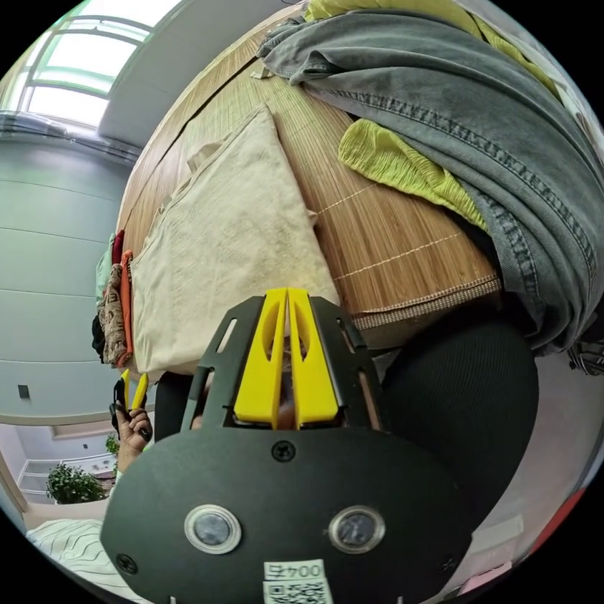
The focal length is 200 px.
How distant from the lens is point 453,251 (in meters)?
0.116

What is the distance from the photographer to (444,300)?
11.9 centimetres

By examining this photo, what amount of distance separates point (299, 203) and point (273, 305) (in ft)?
0.357

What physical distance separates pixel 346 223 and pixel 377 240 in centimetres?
3.3

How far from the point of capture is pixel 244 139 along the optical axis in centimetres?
23.5

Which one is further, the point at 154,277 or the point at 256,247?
the point at 154,277

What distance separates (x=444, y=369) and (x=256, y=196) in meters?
0.243

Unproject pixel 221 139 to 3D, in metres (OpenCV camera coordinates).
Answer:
(-0.148, -0.308, 0.282)

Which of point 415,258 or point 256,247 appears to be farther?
point 256,247

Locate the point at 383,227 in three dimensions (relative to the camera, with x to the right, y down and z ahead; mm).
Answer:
(66, -59, 146)

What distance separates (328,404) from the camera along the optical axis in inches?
2.45

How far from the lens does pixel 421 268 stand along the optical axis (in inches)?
5.10

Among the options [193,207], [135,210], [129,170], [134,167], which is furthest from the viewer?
[129,170]

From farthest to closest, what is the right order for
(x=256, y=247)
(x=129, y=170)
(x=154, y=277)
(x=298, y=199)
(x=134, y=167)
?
(x=129, y=170)
(x=134, y=167)
(x=154, y=277)
(x=256, y=247)
(x=298, y=199)

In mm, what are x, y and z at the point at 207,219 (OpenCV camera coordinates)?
(-139, -123, 261)

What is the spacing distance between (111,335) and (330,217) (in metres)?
0.742

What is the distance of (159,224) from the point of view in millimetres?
390

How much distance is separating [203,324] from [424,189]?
11.28 inches

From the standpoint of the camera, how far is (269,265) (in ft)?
0.613

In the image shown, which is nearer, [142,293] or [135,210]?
[142,293]

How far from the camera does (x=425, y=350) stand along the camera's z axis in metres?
0.146

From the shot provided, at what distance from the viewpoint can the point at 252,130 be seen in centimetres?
22.5

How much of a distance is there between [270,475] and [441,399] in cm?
13.4
